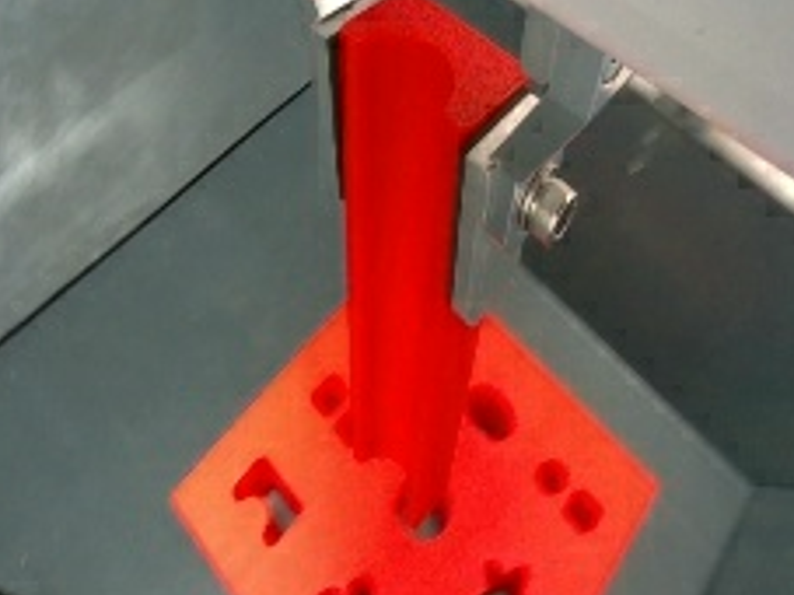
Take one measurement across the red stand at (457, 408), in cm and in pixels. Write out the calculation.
True size ≈ 25.0 cm
Opposite edges: (301, 352), (653, 480)
Size in pixels = √((653 − 301)² + (480 − 352)²) = 375 px
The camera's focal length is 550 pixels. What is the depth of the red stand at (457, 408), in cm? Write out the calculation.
Depth = focal length × true size / size in pixels = 550 × 25.0 / 375 = 36.7 cm
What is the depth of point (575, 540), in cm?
34.7
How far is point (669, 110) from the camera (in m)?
0.366
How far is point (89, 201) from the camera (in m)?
0.471
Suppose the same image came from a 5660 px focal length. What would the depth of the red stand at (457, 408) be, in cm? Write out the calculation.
Depth = focal length × true size / size in pixels = 5660 × 25.0 / 375 = 377.3 cm
